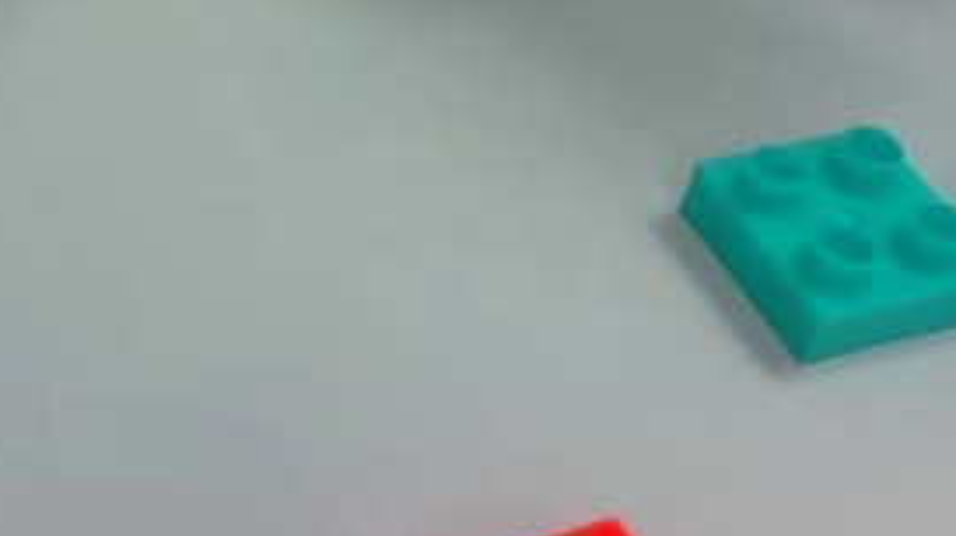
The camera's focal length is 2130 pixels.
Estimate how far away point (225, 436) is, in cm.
26.6
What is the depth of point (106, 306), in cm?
27.9
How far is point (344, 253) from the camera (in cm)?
29.2
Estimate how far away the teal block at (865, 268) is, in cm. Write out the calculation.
Physical size ≈ 3.2 cm
Opposite edges: (769, 145), (918, 336)
Apparent size = sqrt((918 - 769)^2 + (336 - 145)^2) = 242 px
Depth = focal length * physical size / apparent size = 2130 * 3.2 / 242 = 28.2 cm
